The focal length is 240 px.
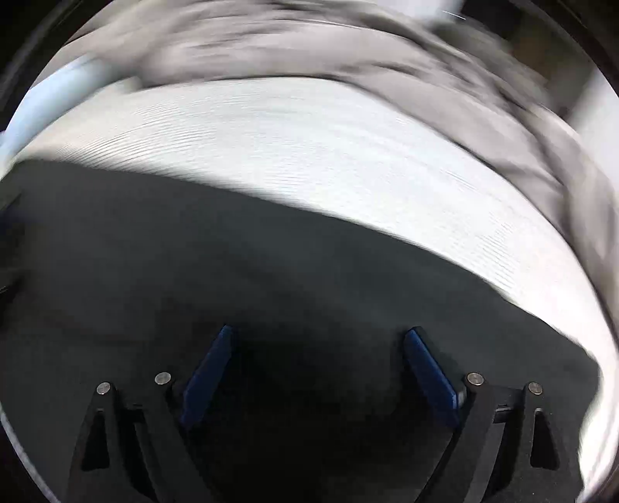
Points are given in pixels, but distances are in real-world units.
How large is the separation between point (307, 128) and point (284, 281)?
8.58 inches

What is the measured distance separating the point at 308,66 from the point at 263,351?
20.43 inches

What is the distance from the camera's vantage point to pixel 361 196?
0.684 feet

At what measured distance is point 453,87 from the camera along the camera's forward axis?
0.328m

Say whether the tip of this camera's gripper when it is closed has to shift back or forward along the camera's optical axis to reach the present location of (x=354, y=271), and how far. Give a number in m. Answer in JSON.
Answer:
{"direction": "forward", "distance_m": 0.030}

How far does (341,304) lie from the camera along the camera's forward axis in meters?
0.144

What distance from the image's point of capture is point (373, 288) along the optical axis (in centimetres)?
15.5

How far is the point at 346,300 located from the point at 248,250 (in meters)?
0.071

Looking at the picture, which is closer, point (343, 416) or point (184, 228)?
point (343, 416)

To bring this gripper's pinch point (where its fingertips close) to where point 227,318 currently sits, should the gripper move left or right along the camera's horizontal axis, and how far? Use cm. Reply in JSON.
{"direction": "left", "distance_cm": 5.3}

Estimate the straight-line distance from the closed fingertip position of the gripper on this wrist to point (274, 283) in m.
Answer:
0.040

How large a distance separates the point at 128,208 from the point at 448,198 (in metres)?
0.331

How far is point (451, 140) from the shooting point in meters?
0.354

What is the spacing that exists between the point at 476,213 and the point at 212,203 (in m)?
0.291

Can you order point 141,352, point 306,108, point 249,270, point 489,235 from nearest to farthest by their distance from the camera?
1. point 141,352
2. point 249,270
3. point 489,235
4. point 306,108

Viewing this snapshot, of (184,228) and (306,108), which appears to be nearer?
(184,228)

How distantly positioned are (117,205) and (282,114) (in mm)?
238

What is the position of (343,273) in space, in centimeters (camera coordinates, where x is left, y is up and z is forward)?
(-1.6, -0.5, 15.7)

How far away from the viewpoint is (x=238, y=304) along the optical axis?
133 mm

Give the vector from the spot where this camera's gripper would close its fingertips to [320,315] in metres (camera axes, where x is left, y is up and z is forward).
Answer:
(0.000, 0.007, 0.009)

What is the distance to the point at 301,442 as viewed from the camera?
0.100m

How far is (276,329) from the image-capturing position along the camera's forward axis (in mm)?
130

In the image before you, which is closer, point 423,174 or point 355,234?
point 355,234

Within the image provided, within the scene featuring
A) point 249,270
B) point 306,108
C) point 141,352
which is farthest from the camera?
point 306,108

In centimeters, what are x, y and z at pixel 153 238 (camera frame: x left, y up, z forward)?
(12.0, 2.0, 14.3)

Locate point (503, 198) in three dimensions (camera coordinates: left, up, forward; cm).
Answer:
(-30.4, 11.0, 29.5)

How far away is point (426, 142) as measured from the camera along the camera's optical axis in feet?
1.038
